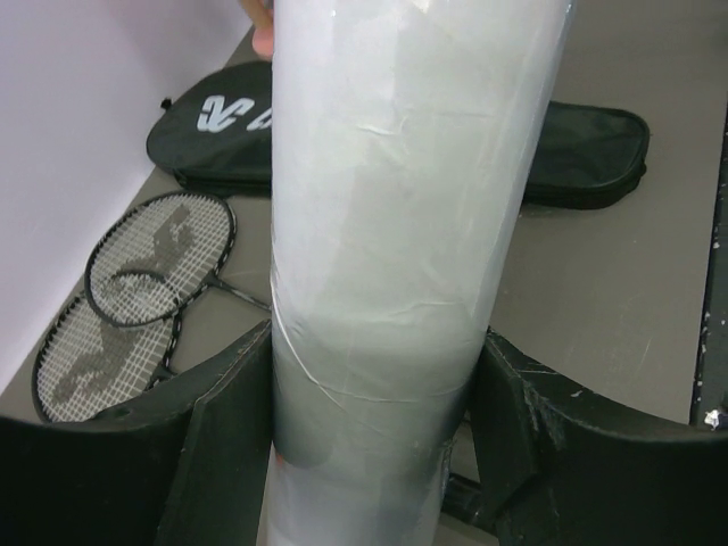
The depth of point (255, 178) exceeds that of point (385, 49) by 0.465 m.
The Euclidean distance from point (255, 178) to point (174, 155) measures 0.181 m.
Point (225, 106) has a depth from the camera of 0.658 m.
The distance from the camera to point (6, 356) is 0.588 m.
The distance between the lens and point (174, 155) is 0.634 m.
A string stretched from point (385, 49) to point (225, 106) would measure 0.660 m.
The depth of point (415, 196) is 0.082 m.
